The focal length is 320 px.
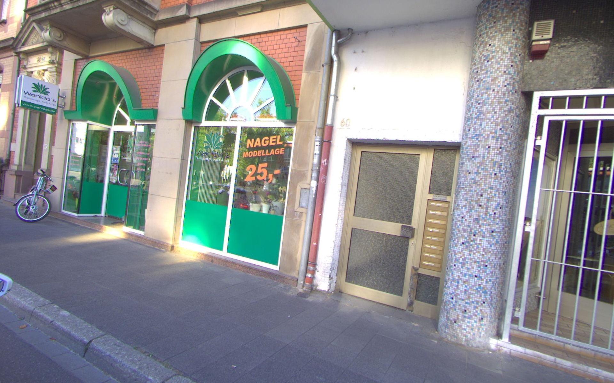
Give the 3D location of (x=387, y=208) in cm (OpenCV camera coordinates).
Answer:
(111, 12, 441)

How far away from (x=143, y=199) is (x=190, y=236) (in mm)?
1802

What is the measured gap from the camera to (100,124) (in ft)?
25.8

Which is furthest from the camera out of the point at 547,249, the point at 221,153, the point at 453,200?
the point at 221,153

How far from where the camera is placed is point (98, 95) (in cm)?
755

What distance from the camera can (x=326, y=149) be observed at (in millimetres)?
4510

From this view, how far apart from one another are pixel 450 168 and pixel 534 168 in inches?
36.8

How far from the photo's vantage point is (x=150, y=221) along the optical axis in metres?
6.23

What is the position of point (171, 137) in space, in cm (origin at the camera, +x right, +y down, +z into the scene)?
(-261, -115, 604)

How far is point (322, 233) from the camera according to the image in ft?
15.4

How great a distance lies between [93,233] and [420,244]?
658 cm

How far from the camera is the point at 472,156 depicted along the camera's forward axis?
11.2 feet

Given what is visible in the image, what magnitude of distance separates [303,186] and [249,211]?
1.44 meters

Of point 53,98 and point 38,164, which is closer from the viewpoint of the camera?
point 53,98

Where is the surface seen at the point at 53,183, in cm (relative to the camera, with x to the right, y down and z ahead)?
(-649, -41, 803)

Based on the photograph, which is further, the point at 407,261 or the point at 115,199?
the point at 115,199

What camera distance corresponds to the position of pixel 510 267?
3563mm

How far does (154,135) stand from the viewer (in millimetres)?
6234

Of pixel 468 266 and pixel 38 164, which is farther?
pixel 38 164

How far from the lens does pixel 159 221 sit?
6.09m

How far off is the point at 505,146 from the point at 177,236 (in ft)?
17.8

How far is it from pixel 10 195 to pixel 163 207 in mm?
6882

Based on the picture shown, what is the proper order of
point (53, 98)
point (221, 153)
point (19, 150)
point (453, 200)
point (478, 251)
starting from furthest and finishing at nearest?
point (19, 150), point (53, 98), point (221, 153), point (453, 200), point (478, 251)
